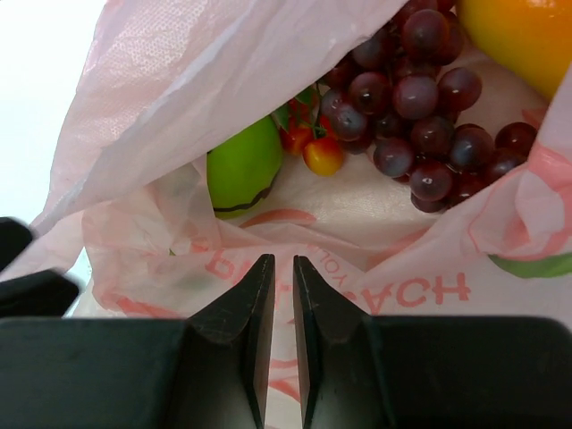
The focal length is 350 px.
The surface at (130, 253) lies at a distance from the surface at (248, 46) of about 13.2 cm.
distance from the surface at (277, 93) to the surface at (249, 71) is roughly 1.4 cm
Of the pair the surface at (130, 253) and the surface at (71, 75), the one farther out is the surface at (71, 75).
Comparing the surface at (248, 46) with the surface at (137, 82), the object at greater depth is the surface at (137, 82).
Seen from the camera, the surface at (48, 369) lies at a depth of 3.1 cm.
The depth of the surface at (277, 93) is 13.7 cm.
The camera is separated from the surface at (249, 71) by 12.9 cm.
